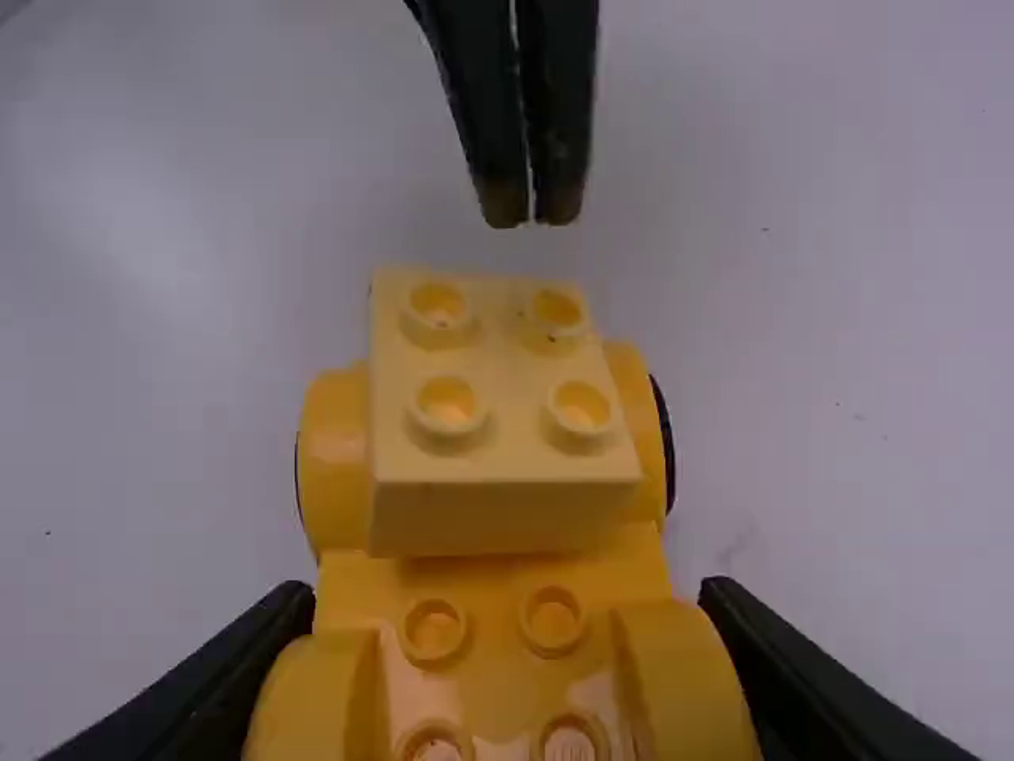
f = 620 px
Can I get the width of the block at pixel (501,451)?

3.1 cm.

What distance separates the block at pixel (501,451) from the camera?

7.5 cm.

